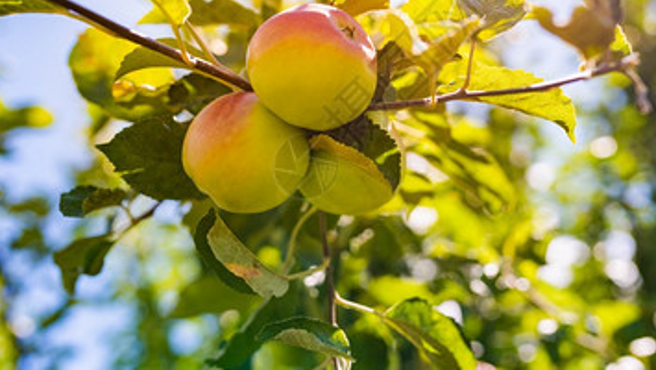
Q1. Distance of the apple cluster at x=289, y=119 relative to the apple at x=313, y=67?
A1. 3.3 cm

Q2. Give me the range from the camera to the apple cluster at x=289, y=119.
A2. Close to 48.6 cm.

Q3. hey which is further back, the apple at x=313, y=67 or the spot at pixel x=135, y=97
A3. the spot at pixel x=135, y=97

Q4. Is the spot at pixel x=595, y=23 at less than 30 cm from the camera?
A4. nope

